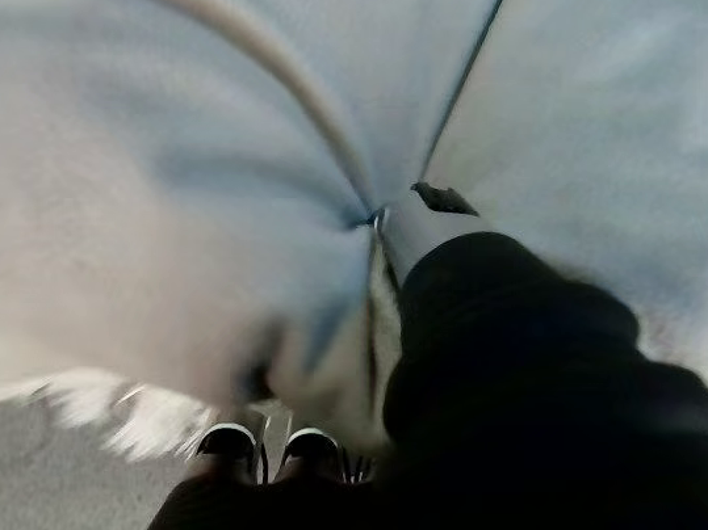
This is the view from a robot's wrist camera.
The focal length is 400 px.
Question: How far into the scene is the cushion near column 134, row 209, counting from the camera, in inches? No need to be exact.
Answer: 4 in

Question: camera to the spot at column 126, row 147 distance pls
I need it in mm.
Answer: 90 mm

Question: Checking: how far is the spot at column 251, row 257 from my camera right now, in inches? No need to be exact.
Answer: 4 in

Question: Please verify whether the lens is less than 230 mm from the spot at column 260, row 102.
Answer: yes

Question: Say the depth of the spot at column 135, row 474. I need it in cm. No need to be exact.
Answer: 33 cm

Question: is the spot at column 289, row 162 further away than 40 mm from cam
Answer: yes

